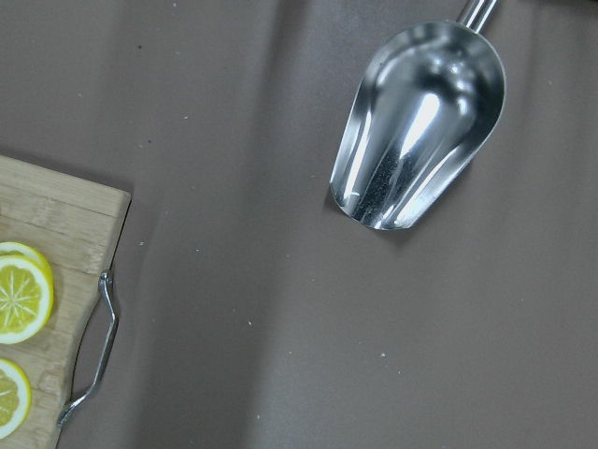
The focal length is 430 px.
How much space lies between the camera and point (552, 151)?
33.4 centimetres

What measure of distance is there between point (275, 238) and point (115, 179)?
133 millimetres

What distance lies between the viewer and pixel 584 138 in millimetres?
334

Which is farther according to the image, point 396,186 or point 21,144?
point 21,144

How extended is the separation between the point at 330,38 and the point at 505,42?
138mm

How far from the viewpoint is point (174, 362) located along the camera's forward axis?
1.078 feet

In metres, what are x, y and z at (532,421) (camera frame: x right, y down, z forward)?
(0.174, 0.149, 0.323)

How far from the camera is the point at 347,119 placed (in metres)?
0.338

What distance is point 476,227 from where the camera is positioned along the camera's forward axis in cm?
33.1

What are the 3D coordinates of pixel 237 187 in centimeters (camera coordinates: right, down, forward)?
(-4.9, -2.8, 33.6)

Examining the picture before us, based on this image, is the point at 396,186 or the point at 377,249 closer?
the point at 396,186

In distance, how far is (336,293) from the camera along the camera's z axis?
330 mm

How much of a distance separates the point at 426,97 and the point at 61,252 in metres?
0.286

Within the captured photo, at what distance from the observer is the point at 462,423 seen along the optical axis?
1.061 ft

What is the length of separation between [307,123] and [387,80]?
6.9cm

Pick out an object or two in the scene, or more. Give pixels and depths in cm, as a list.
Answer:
- metal scoop [420, 126]: 30.5 cm

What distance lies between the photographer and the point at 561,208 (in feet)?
1.087
